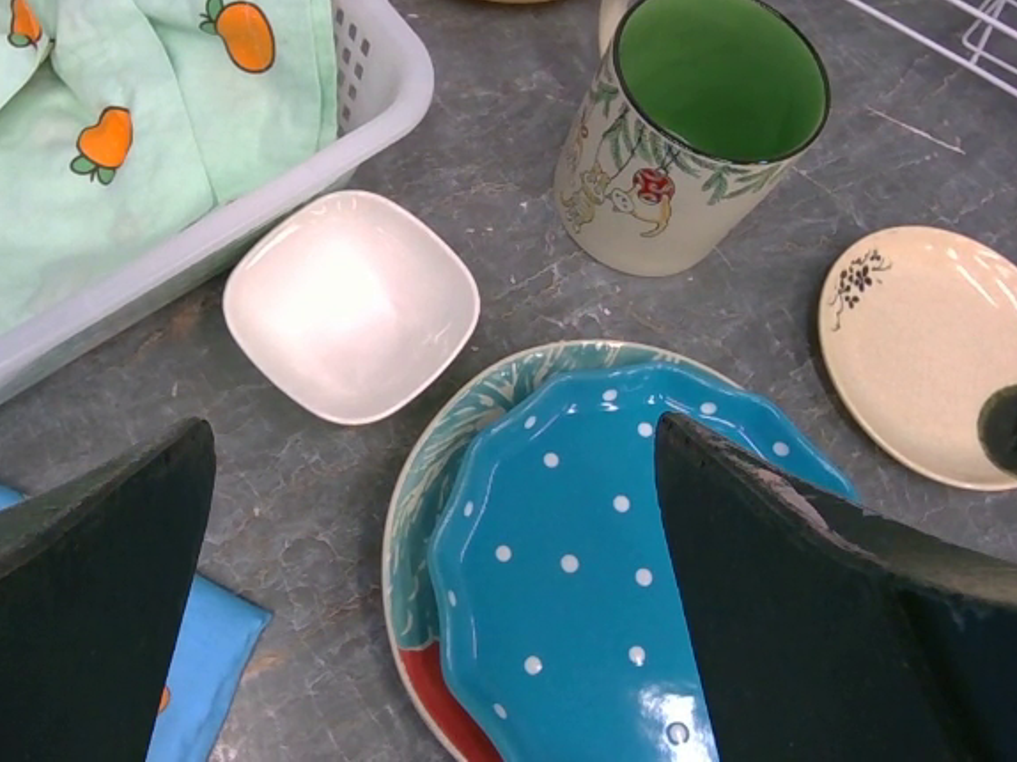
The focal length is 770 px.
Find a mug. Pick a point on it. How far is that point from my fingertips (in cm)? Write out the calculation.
Where the fingertips would meet: at (430, 435), depth ≈ 14.9 cm
Mug: at (707, 98), depth ≈ 40.0 cm
Forward = object depth − fingertip depth = 40.0 − 14.9 = 25.1 cm
Right of the fingertips ≈ 14.2 cm
Down from the fingertips ≈ -14.5 cm
Distance = √(forward² + right² + down²) = √(25.1² + 14.2² + (-14.5)²) = 32.3 cm
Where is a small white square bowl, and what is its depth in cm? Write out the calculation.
Position in the image: (353, 300)
Edges: (274, 382), (428, 228)
Size in pixels = √((428 − 274)² + (382 − 228)²) = 218 px
True size ≈ 10.2 cm
Depth = focal length × true size / size in pixels = 770 × 10.2 / 218 = 36.0 cm
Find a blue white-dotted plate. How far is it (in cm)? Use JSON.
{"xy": [571, 677], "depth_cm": 31.6}
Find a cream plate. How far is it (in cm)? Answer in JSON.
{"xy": [947, 346], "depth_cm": 42.5}
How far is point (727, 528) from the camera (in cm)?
11.0
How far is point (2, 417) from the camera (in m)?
0.354
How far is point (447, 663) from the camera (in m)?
0.302
